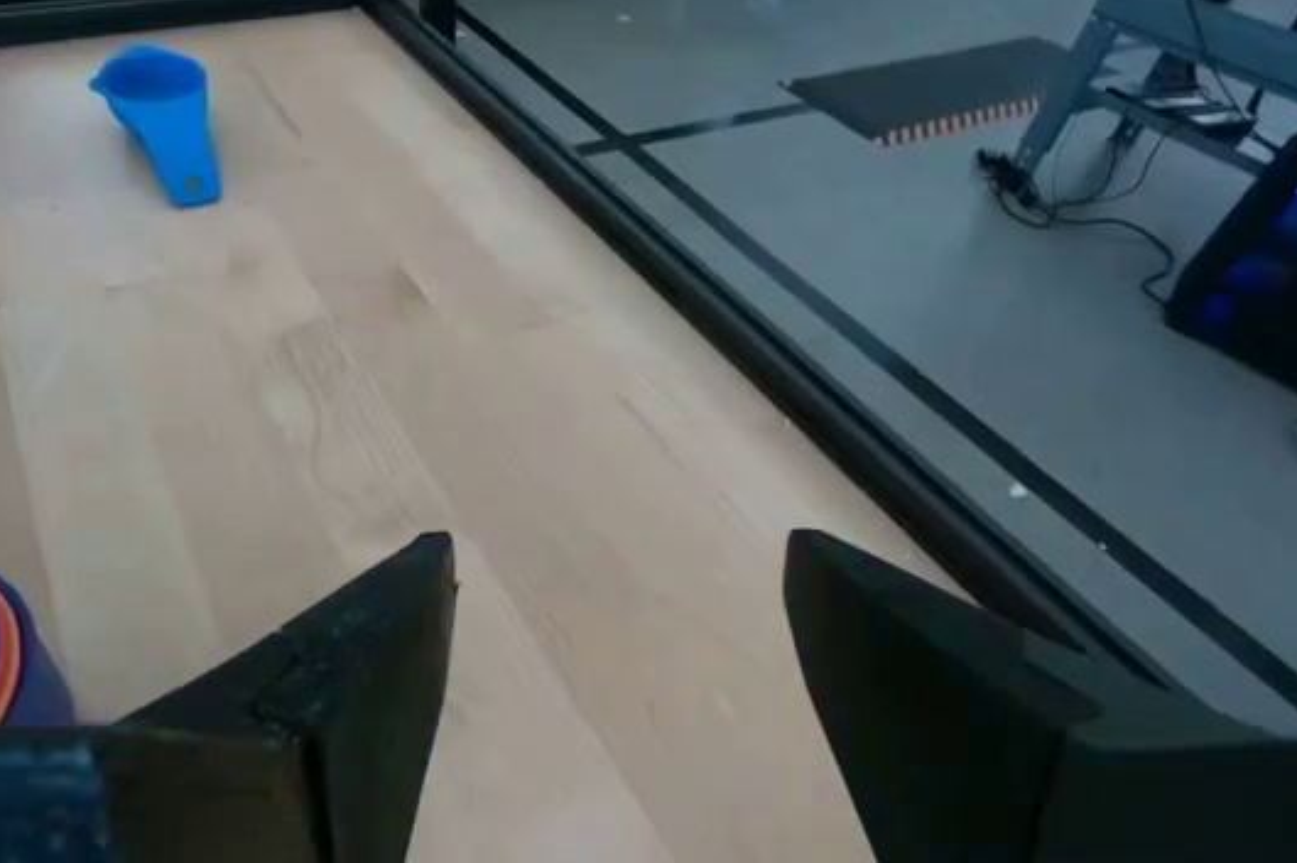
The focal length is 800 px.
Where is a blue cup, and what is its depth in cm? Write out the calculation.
Location: (153, 82)
Opposite edges: (141, 145), (207, 99)
Size in pixels = √((207 − 141)² + (145 − 99)²) = 80 px
Actual size ≈ 4.8 cm
Distance = focal length × actual size / size in pixels = 800 × 4.8 / 80 = 48.0 cm
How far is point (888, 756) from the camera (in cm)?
8.0
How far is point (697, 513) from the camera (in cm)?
32.2
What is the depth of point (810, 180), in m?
2.291
